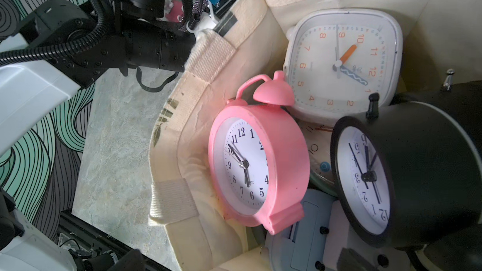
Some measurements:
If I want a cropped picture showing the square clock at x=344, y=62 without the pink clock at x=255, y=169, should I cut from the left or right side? left
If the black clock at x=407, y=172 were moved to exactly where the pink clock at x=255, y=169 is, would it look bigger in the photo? no
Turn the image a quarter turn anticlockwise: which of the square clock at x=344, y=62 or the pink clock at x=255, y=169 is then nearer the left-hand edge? the square clock
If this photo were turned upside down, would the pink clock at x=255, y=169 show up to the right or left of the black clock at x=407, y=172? right
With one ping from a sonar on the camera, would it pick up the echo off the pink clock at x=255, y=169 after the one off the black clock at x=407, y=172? yes
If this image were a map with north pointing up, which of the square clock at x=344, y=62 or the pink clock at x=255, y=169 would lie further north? the square clock
